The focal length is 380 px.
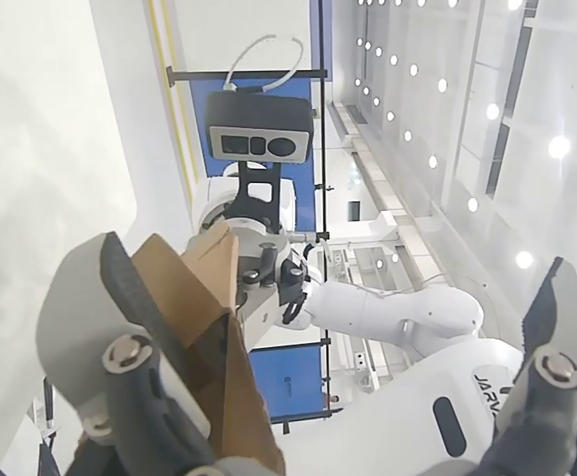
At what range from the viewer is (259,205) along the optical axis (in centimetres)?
32.8

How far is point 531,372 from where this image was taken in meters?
0.071

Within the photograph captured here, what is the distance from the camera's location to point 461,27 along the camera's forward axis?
20.174ft

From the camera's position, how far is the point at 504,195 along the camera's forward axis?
18.522 feet

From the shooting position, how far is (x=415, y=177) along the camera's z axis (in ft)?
25.714

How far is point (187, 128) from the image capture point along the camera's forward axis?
3100 mm

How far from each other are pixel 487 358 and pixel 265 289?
0.345 m

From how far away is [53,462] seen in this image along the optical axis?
860 millimetres

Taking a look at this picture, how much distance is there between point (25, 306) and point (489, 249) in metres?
6.650

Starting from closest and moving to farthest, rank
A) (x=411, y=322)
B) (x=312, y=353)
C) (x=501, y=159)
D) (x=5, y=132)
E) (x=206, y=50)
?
(x=5, y=132), (x=411, y=322), (x=206, y=50), (x=312, y=353), (x=501, y=159)

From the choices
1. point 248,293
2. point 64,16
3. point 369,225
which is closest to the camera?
point 248,293

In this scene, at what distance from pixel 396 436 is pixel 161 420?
411 millimetres

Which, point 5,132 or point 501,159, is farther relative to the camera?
point 501,159

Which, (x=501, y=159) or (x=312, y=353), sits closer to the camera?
(x=312, y=353)

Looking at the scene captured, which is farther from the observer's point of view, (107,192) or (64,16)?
(107,192)

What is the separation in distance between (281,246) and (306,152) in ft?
0.223

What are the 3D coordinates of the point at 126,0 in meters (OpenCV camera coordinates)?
(-0.959, -1.406, 2.377)

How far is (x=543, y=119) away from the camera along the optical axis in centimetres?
475.9

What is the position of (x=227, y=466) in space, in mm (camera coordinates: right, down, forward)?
(-11, 39, 66)

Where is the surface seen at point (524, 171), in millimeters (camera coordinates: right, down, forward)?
(3515, -1007, 5208)

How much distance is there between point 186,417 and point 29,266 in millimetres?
451

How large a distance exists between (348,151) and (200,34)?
20.123 ft

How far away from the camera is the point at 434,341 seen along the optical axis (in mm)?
603
